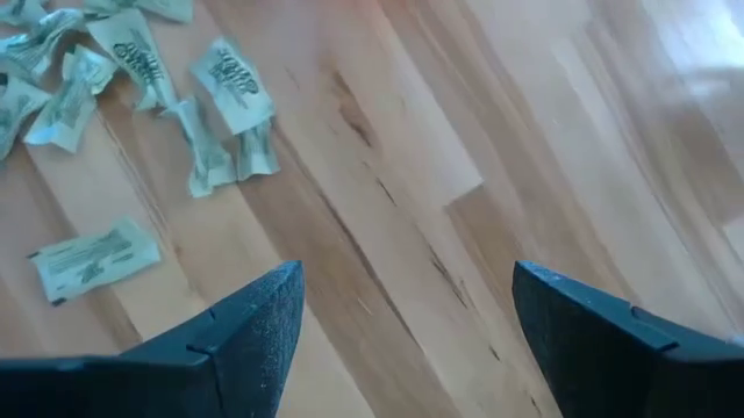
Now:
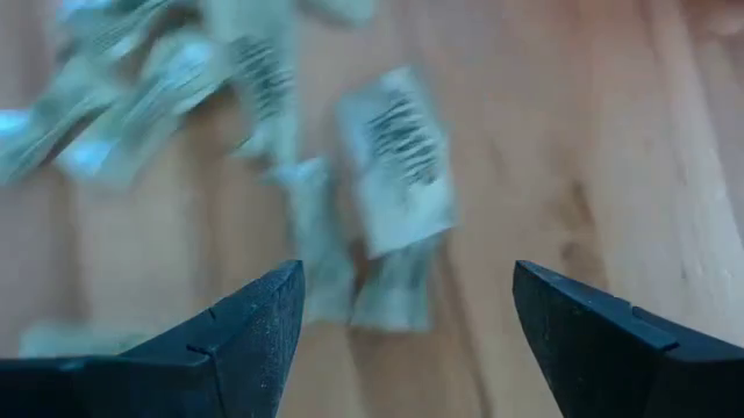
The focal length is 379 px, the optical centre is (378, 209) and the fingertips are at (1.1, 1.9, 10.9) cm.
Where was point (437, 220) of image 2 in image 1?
[266, 111]
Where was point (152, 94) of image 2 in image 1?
[73, 89]
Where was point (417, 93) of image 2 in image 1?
[232, 47]
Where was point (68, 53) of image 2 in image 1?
[2, 79]
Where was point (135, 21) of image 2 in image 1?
[46, 48]
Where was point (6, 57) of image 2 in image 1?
out of view
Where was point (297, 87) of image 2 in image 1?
[162, 62]
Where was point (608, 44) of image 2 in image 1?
out of view
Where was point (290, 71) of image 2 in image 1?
[154, 55]
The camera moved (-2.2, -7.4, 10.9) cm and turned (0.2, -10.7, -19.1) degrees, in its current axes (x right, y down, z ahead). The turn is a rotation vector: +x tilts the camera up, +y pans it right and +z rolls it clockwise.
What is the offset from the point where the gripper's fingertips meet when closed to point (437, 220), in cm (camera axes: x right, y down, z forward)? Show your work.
Match in image 1: (266, 111)
Lens distortion: small
Corrected for the turn = (266, 111) rotated by (-0.2, 10.7, 19.1) degrees = (375, 96)
Parallax in y = 96 − 220 = -124 px
Pixels from centre = 96 − 209 = -113 px
Depth = (focal length × move down − pixels from centre × move ahead) / parallax = (379 × (-7.4) − (-113) × 10.9) / (-124) = (-2804.6 − (-1231.7)) / (-124) = -1572.9 / (-124) = 12.7 cm
Right of the camera = (x − centre x) × depth / focal length = (437 − 378) × 12.7 / 379 = 2.0 cm
Down from the camera = (y − centre y) × depth / focal length = (220 − 209) × 12.7 / 379 = 0.4 cm
From the fingertips = (right, down, depth) − fingertips = (2.0, 0.4, 12.7) − (1.1, 1.9, 10.9) = (0.9, -1.5, 1.8) cm
Would closing now pinch that exact spot? no
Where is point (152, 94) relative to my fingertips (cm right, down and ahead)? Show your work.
Match in image 1: (73, 89)
Lens distortion: small
Corrected for the turn = (73, 89) rotated by (-0.2, 10.7, 19.1) degrees = (222, 31)
Parallax in x = 222 − 152 = 70 px
Pixels from centre = 222 − 378 = -156 px
Depth = (focal length × move right − pixels from centre × move ahead) / parallax = (379 × (-2.2) − (-156) × 10.9) / 70 = (-833.8 − (-1700.4)) / 70 = 866.6 / 70 = 12.4 cm
Right of the camera = (x − centre x) × depth / focal length = (152 − 378) × 12.4 / 379 = -7.4 cm
Down from the camera = (y − centre y) × depth / focal length = (94 − 209) × 12.4 / 379 = -3.8 cm
From the fingertips = (right, down, depth) − fingertips = (-7.4, -3.8, 12.4) − (1.1, 1.9, 10.9) = (-8.5, -5.7, 1.5) cm
Would closing now pinch that exact spot? no
